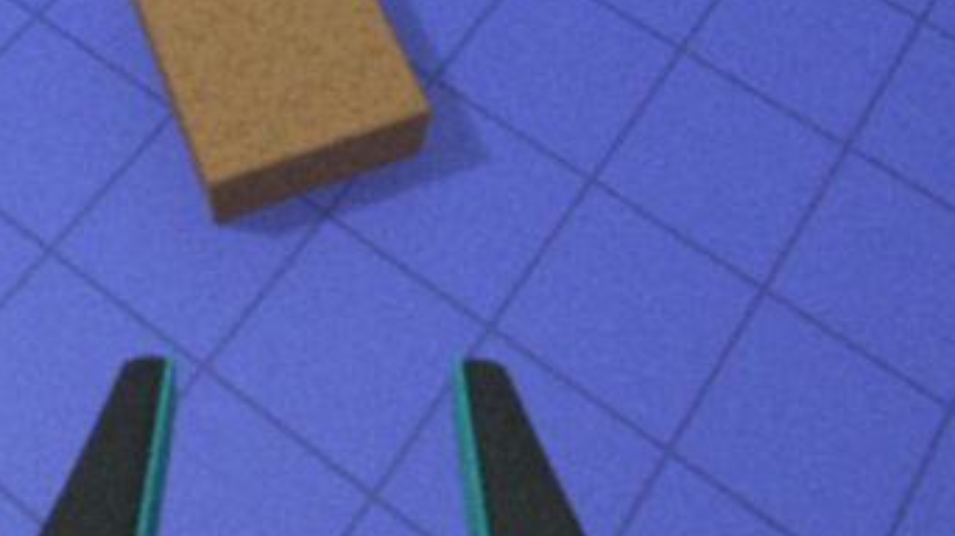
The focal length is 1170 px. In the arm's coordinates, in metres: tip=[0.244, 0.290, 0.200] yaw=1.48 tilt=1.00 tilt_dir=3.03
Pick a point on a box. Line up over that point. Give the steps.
Box: at (272, 51)
Where the gripper would land if it went straight down: (301, 515)
Offset right in the picture: about -0.008 m
Offset up in the picture: about 0.095 m
Picture right, in the arm's axes = (cos(yaw), sin(yaw)) = (cos(1.48), sin(1.48)) = (0.091, 0.996)
Picture up, in the arm's axes = (-sin(yaw), cos(yaw)) = (-0.996, 0.091)
Move = offset right * picture right + offset up * picture up = -0.008 * (0.091, 0.996) + 0.095 * (-0.996, 0.091) = (-0.095, 0.001) m
Target = tip + move = (0.244, 0.290) + (-0.095, 0.001) = (0.149, 0.291) m
Distance to move = sqrt((-0.095)^2 + 0.001^2) = 0.095 m
Lined up already (within 0.02 m)? 0.095 >= 0.02, so no
